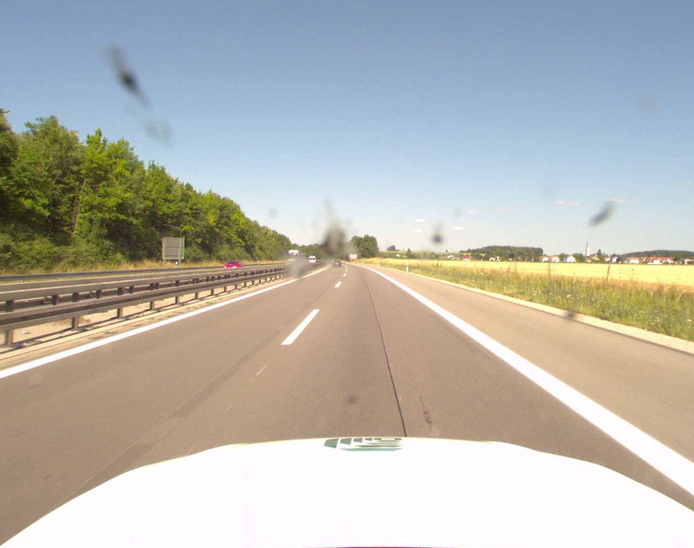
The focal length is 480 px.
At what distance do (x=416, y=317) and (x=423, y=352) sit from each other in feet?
14.9

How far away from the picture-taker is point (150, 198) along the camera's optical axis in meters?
59.4

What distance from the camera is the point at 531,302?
50.8 feet

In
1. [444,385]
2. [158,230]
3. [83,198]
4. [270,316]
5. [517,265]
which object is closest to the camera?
[444,385]

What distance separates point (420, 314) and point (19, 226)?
121 ft

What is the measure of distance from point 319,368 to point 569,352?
154 inches

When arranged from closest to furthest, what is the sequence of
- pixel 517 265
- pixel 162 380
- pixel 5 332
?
pixel 162 380
pixel 5 332
pixel 517 265

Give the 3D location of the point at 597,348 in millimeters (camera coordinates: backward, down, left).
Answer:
(-7543, 1162, -3979)

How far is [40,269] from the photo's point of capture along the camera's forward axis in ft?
118

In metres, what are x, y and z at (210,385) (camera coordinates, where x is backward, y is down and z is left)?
(-5.86, 1.32, 1.63)

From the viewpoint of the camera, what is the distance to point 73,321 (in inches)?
466

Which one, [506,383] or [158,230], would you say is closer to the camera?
[506,383]

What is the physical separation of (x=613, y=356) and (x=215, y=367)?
579cm

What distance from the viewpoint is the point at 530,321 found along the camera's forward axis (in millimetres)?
10908

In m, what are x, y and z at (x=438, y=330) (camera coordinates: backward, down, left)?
(-9.94, 1.14, -1.93)

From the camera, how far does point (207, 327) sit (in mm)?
11101

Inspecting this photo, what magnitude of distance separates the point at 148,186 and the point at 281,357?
189 ft

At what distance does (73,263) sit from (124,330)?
35.8 metres

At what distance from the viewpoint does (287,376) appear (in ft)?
20.5

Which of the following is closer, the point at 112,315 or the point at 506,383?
the point at 506,383

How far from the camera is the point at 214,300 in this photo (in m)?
18.2

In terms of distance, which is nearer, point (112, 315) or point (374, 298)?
point (112, 315)

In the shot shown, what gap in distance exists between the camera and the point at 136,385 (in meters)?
6.03
